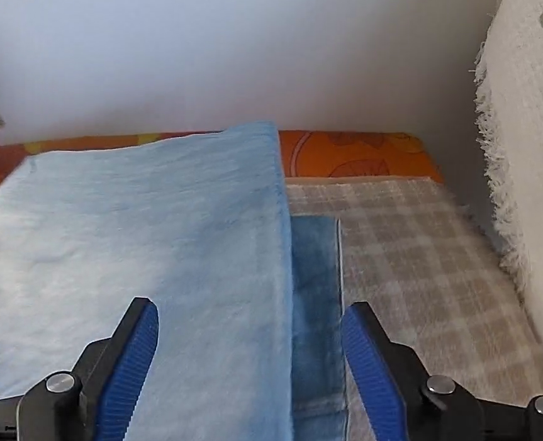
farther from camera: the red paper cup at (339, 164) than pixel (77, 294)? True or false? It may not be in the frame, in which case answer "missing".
missing
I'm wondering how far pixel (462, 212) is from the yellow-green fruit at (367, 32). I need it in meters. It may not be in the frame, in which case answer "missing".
missing
Is the checked blanket at (422, 265) nearer to the camera than pixel (185, 211), or the other way round? It may not be in the frame, in which case answer "missing".
pixel (185, 211)
